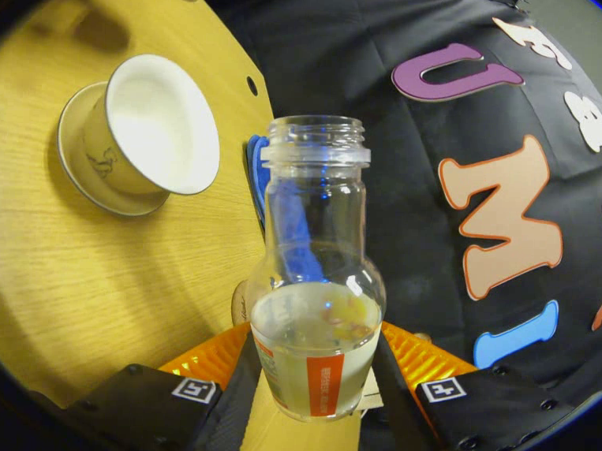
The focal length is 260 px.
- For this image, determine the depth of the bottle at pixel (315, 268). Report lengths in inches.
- 3.5in
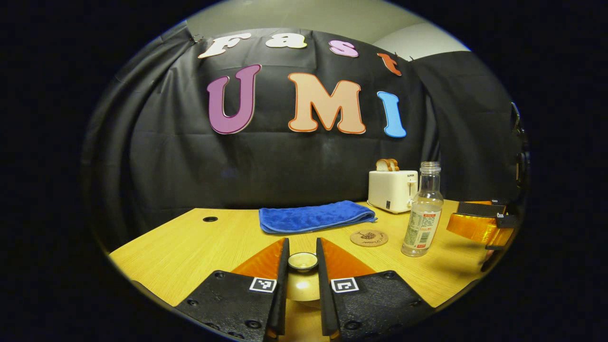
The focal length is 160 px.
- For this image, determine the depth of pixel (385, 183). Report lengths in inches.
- 19.5in
